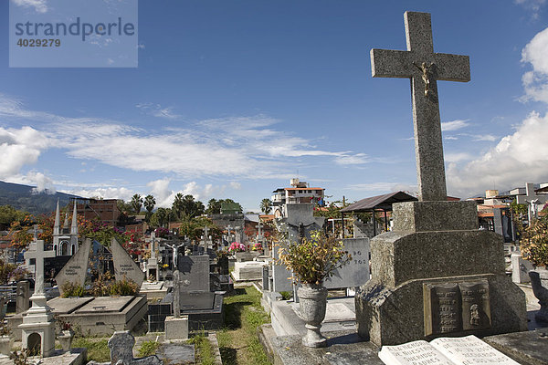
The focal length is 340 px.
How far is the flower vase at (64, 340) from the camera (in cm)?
555.5
